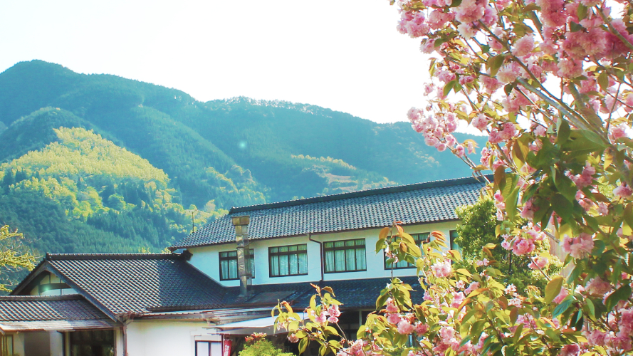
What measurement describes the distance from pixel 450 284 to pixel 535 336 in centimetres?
87

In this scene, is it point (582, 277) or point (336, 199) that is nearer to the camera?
point (582, 277)

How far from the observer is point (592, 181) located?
213 cm

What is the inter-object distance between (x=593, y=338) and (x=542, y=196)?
71cm

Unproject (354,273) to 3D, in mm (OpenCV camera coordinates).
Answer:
(1186, 3122, 27162)

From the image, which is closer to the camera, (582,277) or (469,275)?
(582,277)

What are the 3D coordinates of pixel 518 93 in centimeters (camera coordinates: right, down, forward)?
(58, -25, 251)

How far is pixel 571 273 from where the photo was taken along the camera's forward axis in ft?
6.53

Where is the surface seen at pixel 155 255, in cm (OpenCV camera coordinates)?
(-615, 295, 3110)

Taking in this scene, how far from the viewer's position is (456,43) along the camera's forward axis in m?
2.83

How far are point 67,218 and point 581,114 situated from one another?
200 feet

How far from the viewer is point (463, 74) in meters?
2.76

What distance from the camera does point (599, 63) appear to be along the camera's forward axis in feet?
8.05

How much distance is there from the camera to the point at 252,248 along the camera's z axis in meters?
29.4

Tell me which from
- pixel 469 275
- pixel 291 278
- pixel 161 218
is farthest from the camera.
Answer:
pixel 161 218

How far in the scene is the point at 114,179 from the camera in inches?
2744

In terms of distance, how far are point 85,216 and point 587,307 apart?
62199mm

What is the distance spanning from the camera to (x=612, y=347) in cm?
232

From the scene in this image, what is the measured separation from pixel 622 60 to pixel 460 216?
18.4 m

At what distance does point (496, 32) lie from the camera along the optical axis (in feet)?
8.71

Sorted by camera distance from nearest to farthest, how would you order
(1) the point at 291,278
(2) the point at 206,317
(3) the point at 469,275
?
(3) the point at 469,275 < (2) the point at 206,317 < (1) the point at 291,278

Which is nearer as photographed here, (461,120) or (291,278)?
(461,120)

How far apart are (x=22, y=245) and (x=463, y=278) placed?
51806 mm
